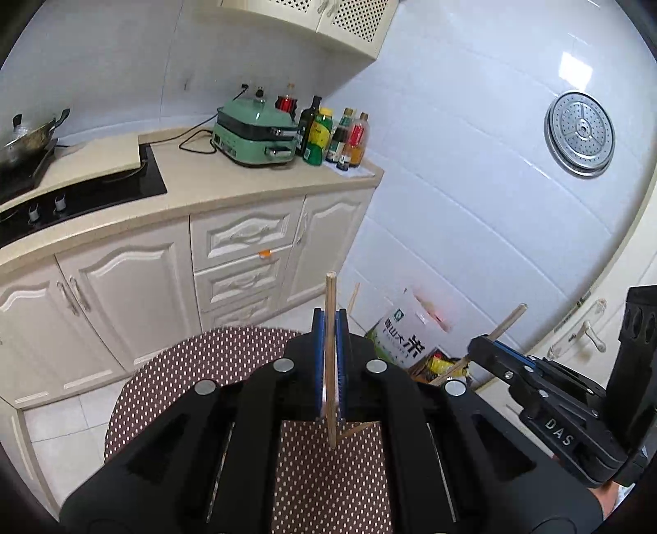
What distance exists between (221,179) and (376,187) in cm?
68.3

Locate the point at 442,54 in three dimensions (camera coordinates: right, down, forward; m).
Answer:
(0.444, -0.785, 0.693)

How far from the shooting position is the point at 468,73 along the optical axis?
66.3 centimetres

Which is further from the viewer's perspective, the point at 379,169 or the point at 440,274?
the point at 379,169

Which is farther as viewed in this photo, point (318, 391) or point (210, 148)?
point (210, 148)

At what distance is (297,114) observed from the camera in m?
1.132

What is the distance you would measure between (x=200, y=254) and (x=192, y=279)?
10.4 centimetres

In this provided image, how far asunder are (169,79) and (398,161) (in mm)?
1018

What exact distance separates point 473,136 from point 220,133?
925mm

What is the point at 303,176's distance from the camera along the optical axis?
2.817 feet

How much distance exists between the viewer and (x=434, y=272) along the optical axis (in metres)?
1.015

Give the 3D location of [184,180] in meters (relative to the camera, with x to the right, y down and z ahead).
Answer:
(-0.418, -0.211, 0.624)

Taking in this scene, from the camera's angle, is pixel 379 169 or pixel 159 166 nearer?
pixel 159 166

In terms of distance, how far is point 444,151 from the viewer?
2.772 ft

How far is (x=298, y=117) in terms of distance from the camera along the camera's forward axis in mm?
1067

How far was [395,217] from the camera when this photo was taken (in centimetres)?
108.6

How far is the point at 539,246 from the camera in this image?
2.204 ft

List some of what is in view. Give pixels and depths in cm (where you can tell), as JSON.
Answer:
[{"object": "green cooker", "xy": [255, 136], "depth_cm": 71.7}, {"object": "kitchen counter", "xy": [230, 189], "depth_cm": 65.2}, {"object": "wooden chopstick", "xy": [331, 296], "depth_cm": 12.0}, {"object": "hob", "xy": [103, 189]}, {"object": "dotted brown table", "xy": [197, 370], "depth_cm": 35.1}]
